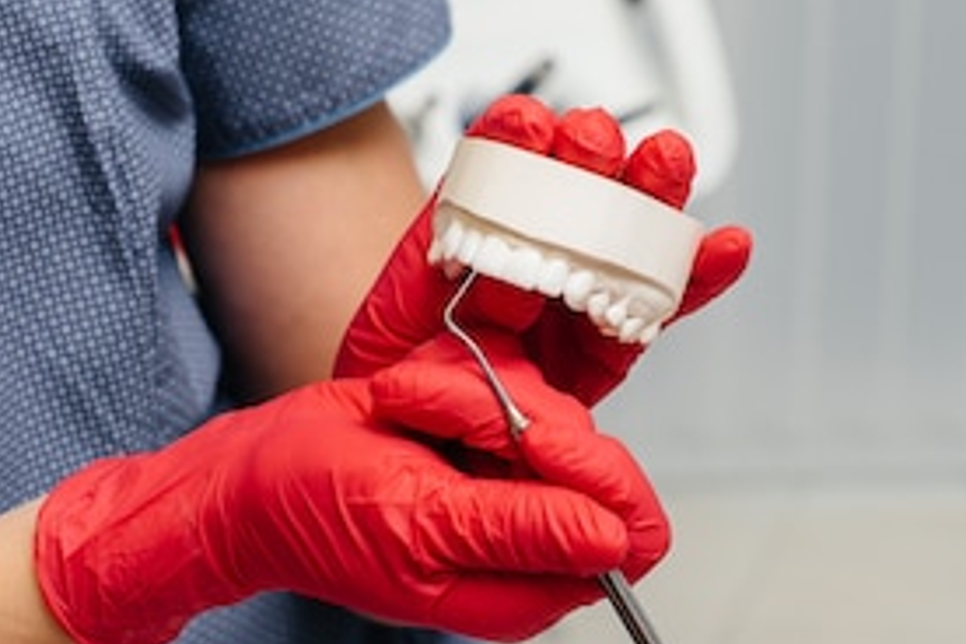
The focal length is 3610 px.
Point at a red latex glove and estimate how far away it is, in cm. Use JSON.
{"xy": [351, 509], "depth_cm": 93.5}
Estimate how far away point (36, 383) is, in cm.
105.6
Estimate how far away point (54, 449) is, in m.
1.068
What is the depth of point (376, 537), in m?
0.933
